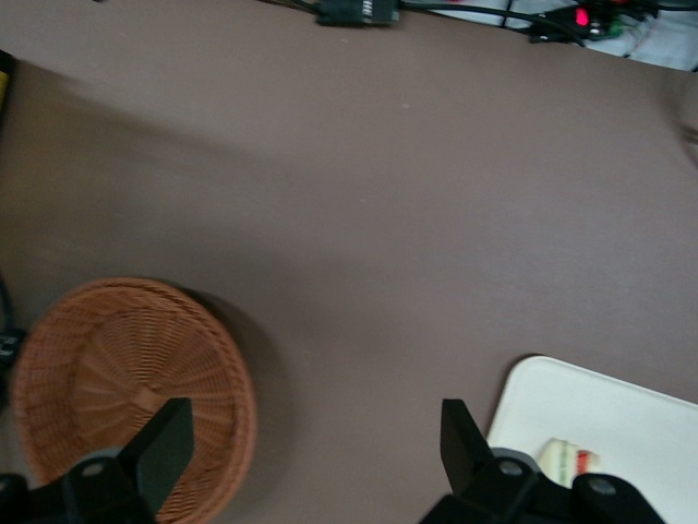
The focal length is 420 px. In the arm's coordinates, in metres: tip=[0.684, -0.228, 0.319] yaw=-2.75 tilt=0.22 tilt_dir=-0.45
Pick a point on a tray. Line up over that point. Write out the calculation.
Tray: pixel (622, 420)
Spot straight below the gripper: (380, 312)
Error right in the picture: about 0.252 m
Error up in the picture: about -0.111 m
Picture right, in the arm's axes = (cos(yaw), sin(yaw)) = (cos(-2.75), sin(-2.75)) = (-0.924, -0.382)
Picture up, in the arm's axes = (-sin(yaw), cos(yaw)) = (0.382, -0.924)
Move = error right * picture right + error up * picture up = 0.252 * (-0.924, -0.382) + (-0.111) * (0.382, -0.924) = (-0.275, 0.006) m
Goal = tip + move = (0.684, -0.228) + (-0.275, 0.006) = (0.409, -0.222) m
Distance to move = sqrt((-0.275)^2 + 0.006^2) = 0.275 m
Lined up to begin with (within 0.02 m)? 0.275 >= 0.02, so no
